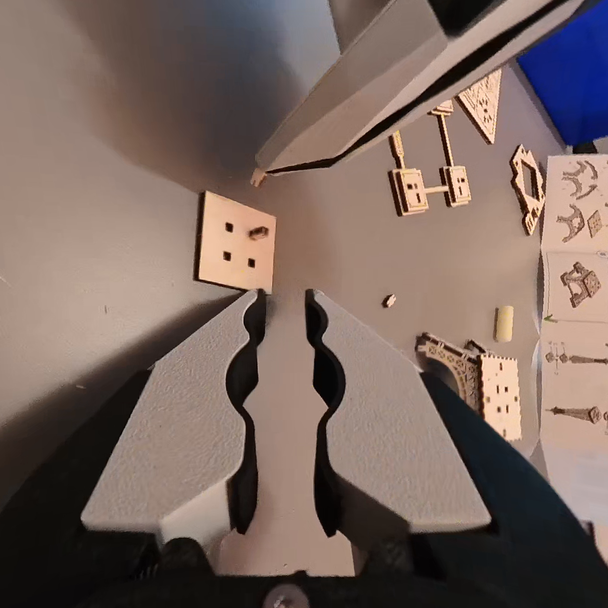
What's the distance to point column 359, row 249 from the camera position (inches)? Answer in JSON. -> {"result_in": 8.0}
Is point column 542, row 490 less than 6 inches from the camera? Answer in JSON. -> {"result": true}
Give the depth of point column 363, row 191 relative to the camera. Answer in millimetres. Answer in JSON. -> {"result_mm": 211}
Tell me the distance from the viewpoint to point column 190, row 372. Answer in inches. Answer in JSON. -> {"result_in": 3.6}
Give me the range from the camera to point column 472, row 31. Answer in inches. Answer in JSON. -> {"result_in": 3.7}
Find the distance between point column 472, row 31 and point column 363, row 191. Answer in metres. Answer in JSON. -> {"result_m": 0.116}
